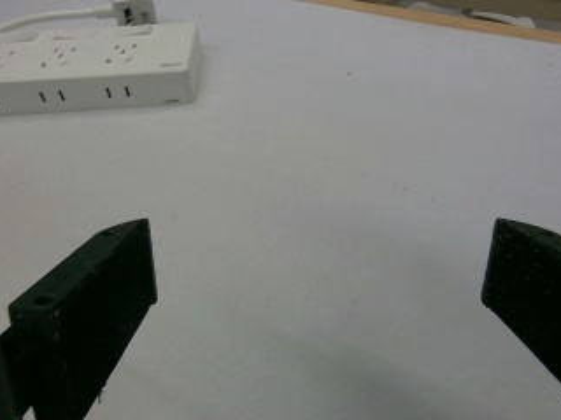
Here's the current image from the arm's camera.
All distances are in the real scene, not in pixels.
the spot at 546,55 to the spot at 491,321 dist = 27 cm
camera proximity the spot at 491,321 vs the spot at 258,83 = the spot at 491,321
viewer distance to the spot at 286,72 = 30 cm
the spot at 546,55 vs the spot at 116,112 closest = the spot at 116,112
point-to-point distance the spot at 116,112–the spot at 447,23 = 33 cm
